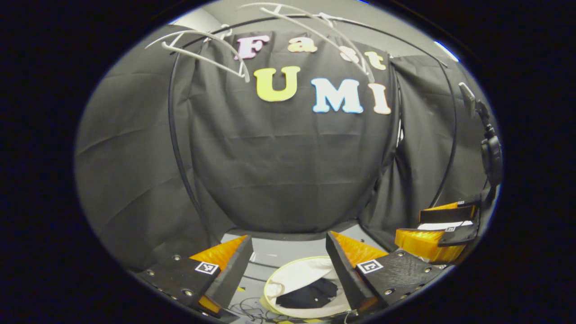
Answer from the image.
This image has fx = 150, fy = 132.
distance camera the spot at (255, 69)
752 mm
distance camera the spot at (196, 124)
806 mm
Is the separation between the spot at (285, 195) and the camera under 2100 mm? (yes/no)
yes
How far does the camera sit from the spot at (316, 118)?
781 mm
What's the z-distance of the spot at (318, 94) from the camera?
770 mm
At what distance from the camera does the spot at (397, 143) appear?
745 mm
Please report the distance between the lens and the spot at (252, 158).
841 mm
